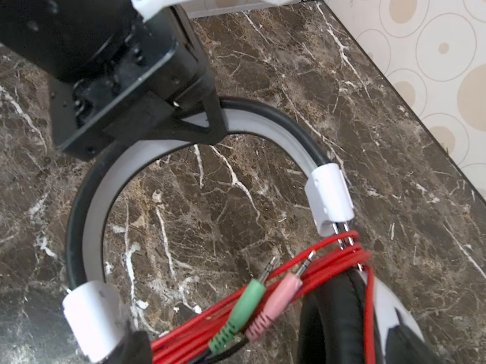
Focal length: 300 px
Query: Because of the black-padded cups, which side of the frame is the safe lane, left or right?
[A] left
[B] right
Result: [A]
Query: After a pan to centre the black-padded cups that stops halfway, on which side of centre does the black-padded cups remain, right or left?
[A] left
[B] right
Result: [B]
